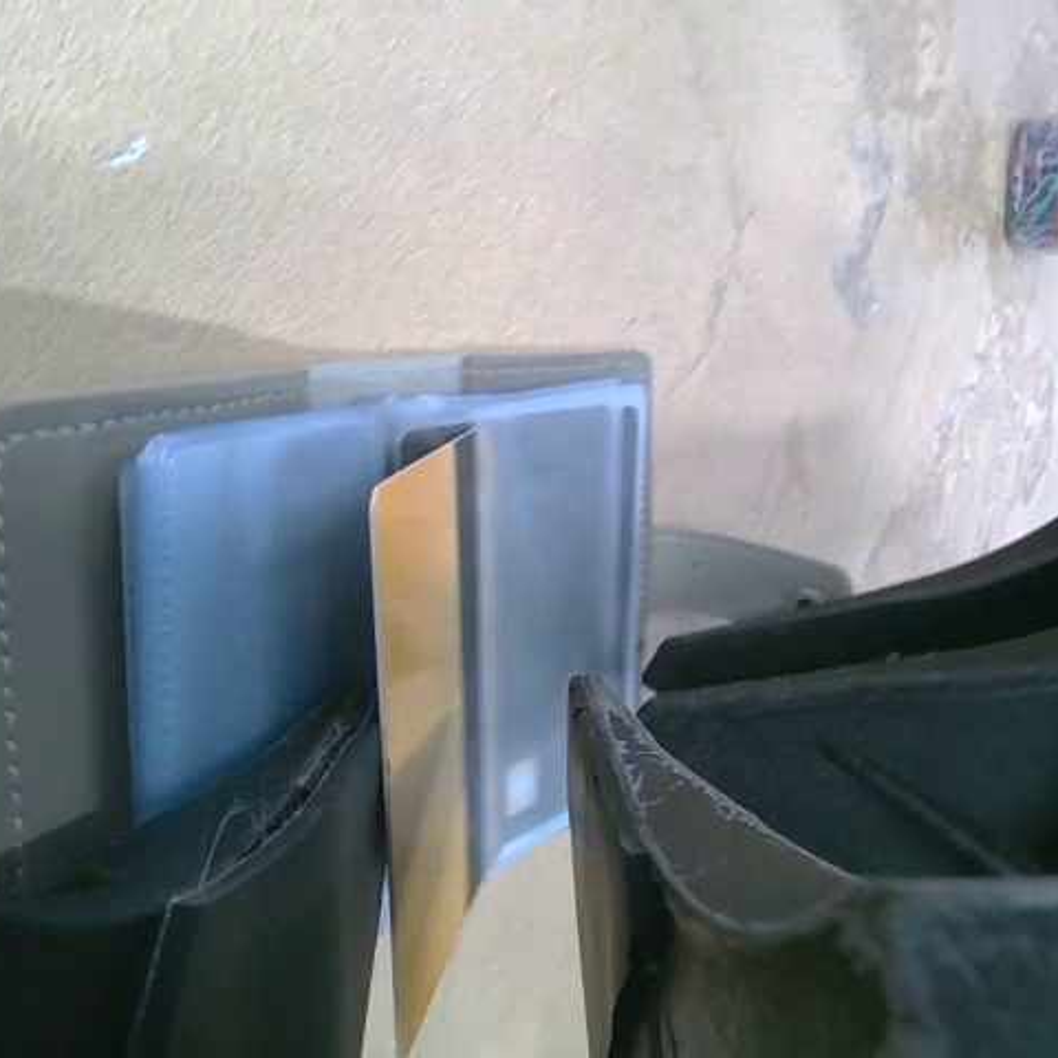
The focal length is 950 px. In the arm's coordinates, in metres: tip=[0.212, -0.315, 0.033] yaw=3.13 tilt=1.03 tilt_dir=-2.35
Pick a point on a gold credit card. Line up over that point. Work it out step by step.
Gold credit card: at (415, 497)
Where the gripper would land: (460, 692)
Gap right in the image: about -0.015 m
Gap up in the image: about 0.033 m
Image right, in the arm's axes = (cos(yaw), sin(yaw)) = (cos(3.13), sin(3.13)) = (-1.000, 0.012)
Image up, in the arm's axes = (-sin(yaw), cos(yaw)) = (-0.012, -1.000)
Move = gap right * image right + gap up * image up = -0.015 * (-1.000, 0.012) + 0.033 * (-0.012, -1.000) = (0.015, -0.033) m
New position = tip + move = (0.212, -0.315) + (0.015, -0.033) = (0.227, -0.348) m
Distance to move = sqrt(0.015^2 + (-0.033)^2) = 0.036 m
Lined up to begin with (within 0.02 m)? 0.036 >= 0.02, so no
